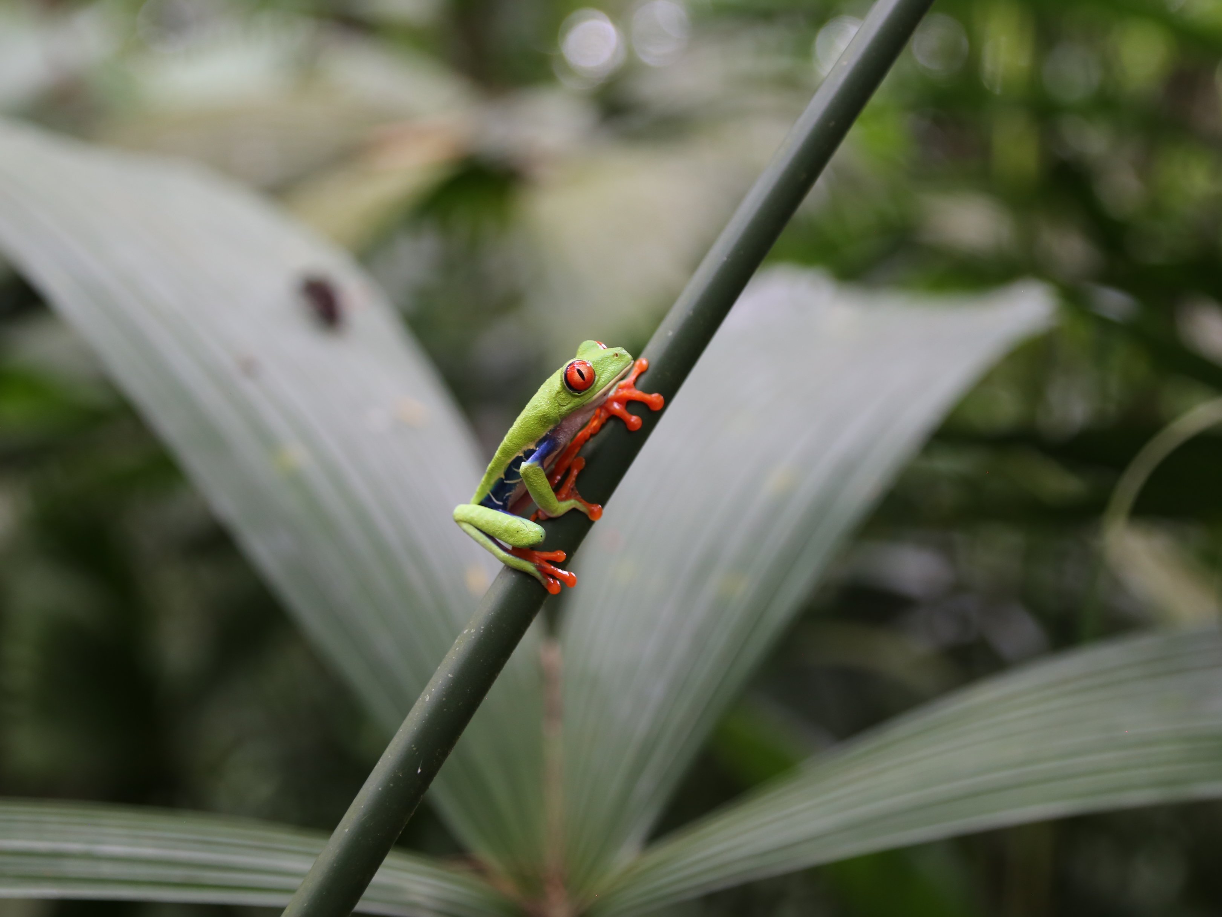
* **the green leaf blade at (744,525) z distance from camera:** 27.7 cm
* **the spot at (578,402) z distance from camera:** 24.1 cm
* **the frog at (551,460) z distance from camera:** 24.5 cm
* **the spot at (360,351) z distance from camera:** 31.8 cm
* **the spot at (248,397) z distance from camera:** 28.1 cm
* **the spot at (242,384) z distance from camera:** 28.4 cm
